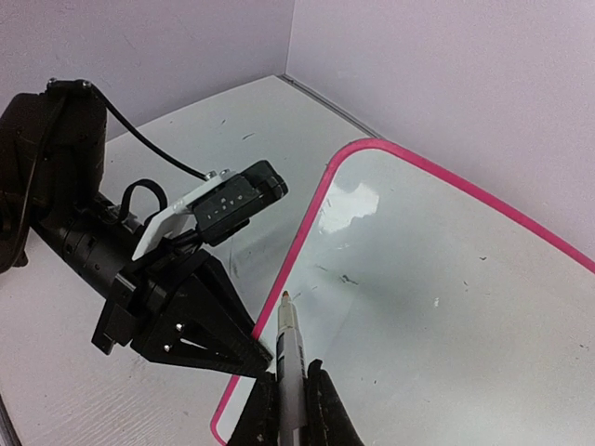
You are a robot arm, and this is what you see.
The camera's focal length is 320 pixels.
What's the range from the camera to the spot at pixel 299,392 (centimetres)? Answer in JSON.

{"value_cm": 8.1}

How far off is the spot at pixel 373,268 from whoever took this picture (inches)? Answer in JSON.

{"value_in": 6.6}

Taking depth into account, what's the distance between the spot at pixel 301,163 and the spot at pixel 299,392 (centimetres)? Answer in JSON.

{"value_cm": 45.2}

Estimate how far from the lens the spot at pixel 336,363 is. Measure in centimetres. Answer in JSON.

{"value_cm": 18.7}

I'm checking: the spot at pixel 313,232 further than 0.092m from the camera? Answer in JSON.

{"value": true}

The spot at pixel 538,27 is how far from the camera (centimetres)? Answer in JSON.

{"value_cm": 28.4}

